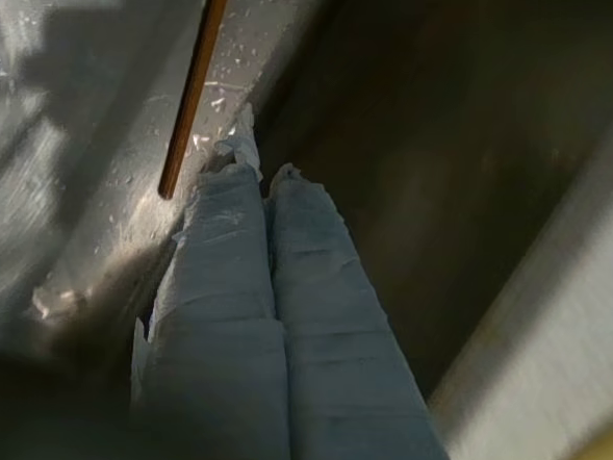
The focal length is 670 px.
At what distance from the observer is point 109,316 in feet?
1.23

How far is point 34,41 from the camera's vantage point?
31.4 cm

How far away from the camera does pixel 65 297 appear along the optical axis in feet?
1.18

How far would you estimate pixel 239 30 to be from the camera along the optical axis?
0.36m

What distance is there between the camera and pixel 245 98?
372mm

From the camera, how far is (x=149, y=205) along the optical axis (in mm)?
366

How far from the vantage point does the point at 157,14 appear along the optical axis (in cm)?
33.9

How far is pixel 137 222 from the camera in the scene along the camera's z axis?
0.37m

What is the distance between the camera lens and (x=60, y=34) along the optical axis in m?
0.32

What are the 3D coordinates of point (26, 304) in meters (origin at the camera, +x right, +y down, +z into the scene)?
(-0.152, 0.041, 0.350)

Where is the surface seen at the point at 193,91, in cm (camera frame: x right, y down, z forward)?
(-6.0, -7.4, 35.4)

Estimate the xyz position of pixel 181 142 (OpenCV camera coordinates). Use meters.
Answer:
(-0.068, -0.048, 0.362)
